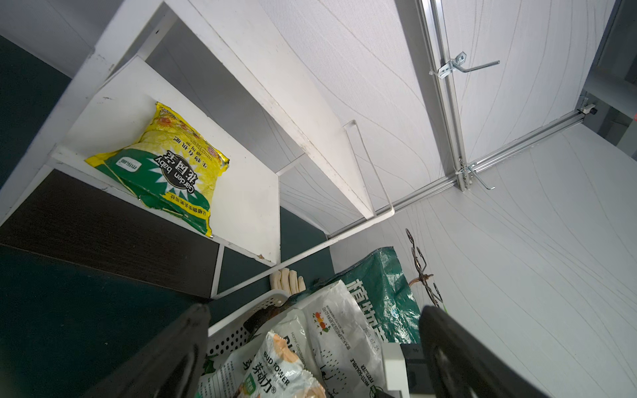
(1) gripper pushed 0.3 metres where it points... still short of the white perforated basket at pixel (x=222, y=340)? Answer yes or no.
Solution: No
(2) How much reach is still needed along the approach axis to get level with the bag at pixel (x=171, y=166)? Report lengths in m.
Solution: 0.152 metres
(3) what correction lines the end effector up with the white perforated basket at pixel (x=222, y=340)? horizontal and vertical
Report lengths in m.
Solution: Left: 0.164 metres; down: 0.311 metres
(4) In the eye-in-hand camera, how far vertically is the bag at pixel (x=171, y=166) from the gripper's approach line? Report lengths in m.
Solution: Up: 0.007 metres
